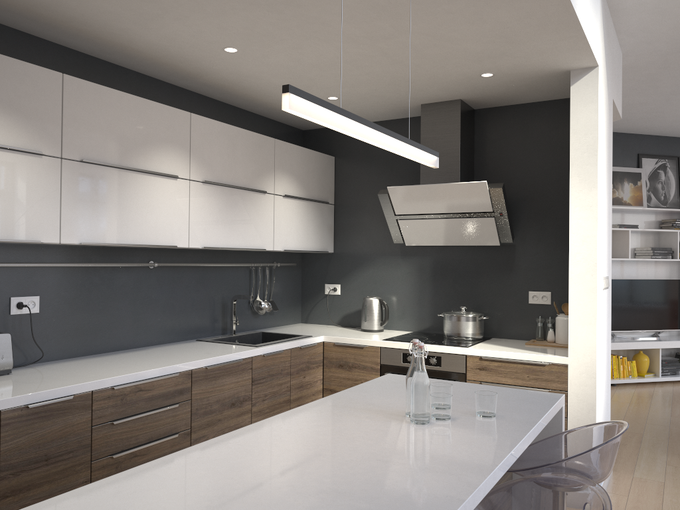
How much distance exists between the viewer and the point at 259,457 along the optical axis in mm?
1601

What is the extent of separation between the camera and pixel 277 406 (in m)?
3.73

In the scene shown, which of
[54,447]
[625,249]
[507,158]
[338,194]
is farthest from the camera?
[625,249]

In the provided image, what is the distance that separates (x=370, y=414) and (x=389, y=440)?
1.01 feet

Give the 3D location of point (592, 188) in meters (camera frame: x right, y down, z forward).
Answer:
(1.42, -0.38, 3.32)

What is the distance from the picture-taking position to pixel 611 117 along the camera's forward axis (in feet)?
12.7

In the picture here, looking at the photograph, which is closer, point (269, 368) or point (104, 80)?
point (104, 80)

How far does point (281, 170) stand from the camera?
13.9ft

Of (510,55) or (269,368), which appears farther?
(269,368)

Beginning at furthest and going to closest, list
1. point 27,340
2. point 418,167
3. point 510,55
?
1. point 418,167
2. point 510,55
3. point 27,340

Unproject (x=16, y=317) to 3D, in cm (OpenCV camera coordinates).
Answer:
(-158, 30, 289)

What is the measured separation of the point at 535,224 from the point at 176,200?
7.83 ft

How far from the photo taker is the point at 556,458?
224 cm

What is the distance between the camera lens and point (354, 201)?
4780mm

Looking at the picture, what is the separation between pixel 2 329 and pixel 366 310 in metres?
2.44

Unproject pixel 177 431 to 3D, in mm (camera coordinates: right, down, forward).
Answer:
(-826, 897, 2997)

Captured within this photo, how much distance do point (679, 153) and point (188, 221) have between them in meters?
6.63

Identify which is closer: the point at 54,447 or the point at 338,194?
the point at 54,447

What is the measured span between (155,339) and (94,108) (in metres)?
1.45

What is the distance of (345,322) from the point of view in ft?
15.8

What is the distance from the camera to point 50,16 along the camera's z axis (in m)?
2.72

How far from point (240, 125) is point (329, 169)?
0.84m

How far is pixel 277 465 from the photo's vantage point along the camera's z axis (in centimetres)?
154
